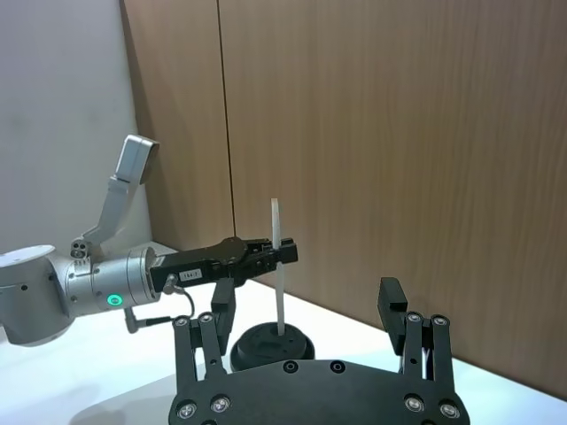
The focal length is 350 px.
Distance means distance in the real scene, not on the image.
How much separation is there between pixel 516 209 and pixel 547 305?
0.117m

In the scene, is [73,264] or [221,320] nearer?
[221,320]

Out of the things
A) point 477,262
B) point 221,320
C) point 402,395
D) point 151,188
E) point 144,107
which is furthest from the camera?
point 151,188

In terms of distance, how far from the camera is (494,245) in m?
0.419

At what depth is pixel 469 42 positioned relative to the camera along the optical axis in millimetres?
385

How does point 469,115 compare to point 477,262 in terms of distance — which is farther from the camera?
point 477,262

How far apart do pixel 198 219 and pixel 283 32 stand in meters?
0.455

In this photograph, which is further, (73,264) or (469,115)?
(469,115)

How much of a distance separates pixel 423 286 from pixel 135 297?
1.234ft

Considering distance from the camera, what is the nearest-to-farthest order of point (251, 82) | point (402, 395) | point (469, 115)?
point (402, 395) → point (469, 115) → point (251, 82)

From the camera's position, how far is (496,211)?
408mm

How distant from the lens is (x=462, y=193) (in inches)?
16.89

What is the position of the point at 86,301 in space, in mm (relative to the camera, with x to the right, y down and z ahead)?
(-189, 85, 329)

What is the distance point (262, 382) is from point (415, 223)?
1.347 feet

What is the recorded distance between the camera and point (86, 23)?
0.759 meters

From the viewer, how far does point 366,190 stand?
51.7cm

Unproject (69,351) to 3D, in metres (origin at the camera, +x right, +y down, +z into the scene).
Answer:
(-0.337, 0.218, 0.538)

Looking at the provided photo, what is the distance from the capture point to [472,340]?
463 millimetres

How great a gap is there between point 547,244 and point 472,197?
91 mm

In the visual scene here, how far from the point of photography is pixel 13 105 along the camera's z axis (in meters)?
0.695

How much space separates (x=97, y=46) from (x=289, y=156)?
0.550 m

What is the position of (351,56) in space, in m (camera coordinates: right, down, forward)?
(0.092, -0.218, 0.481)

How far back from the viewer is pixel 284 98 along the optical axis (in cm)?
57.4
